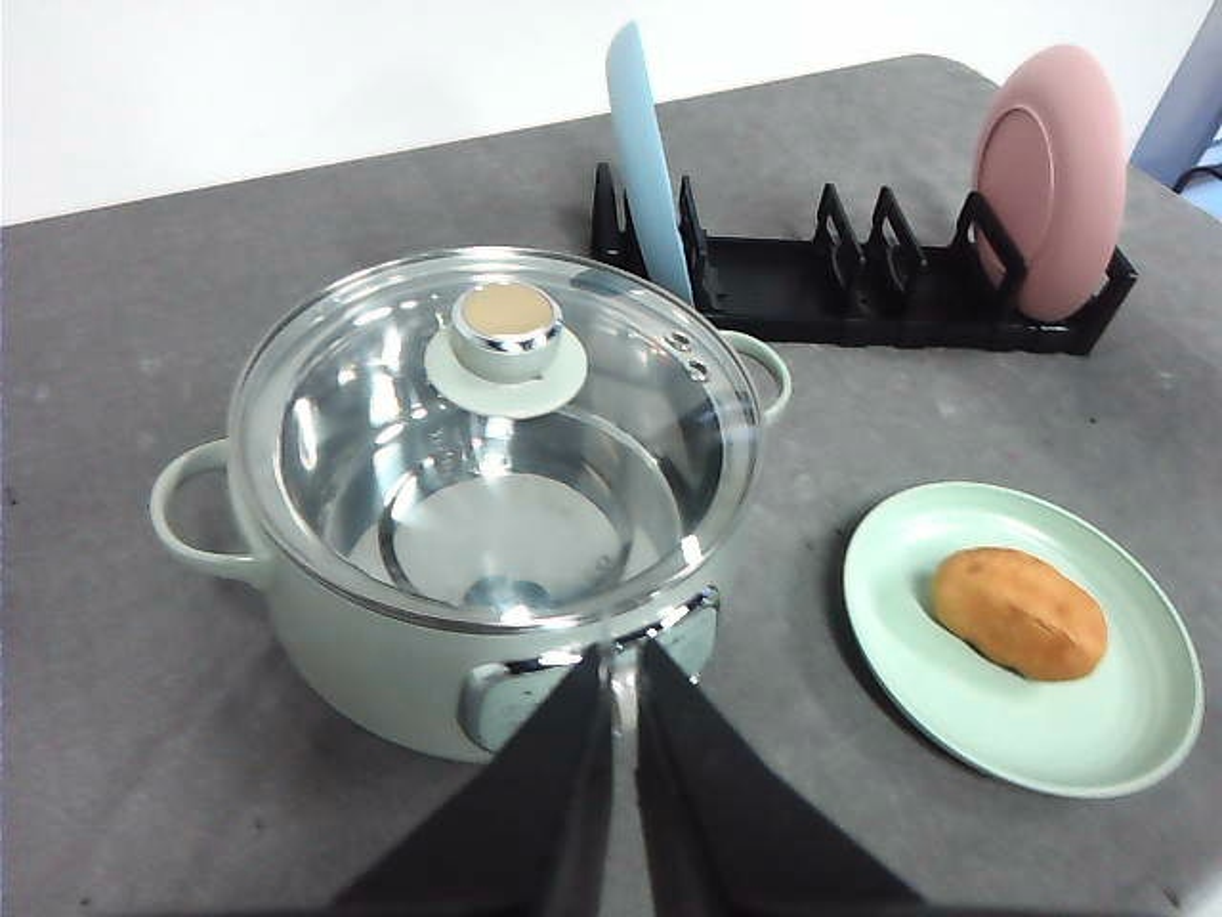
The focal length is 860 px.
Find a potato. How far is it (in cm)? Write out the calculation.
Location: (1003, 600)
Endpoints: (995, 661), (1045, 562)
Span in the image = √((1045 - 995)² + (661 - 562)²) = 111 px
Real span ≈ 6.3 cm
Distance from the camera = focal length · real span / span in the image = 860 · 6.3 / 111 = 48.8 cm
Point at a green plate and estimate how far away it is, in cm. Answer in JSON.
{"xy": [1104, 734], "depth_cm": 47.9}
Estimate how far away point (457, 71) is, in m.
0.800
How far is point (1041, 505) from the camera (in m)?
0.567
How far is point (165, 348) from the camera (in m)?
0.608
